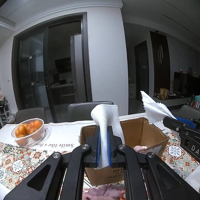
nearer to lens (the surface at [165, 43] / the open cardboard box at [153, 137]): The open cardboard box at [153, 137]
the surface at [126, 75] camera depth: 1418 millimeters
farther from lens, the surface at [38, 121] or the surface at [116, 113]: The surface at [38, 121]
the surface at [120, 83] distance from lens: 1443 millimeters
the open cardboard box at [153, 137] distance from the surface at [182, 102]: 2865 millimeters
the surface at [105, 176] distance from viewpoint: 188 millimeters
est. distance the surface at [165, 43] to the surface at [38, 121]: 3335 millimeters
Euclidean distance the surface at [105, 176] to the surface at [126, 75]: 1424 millimeters
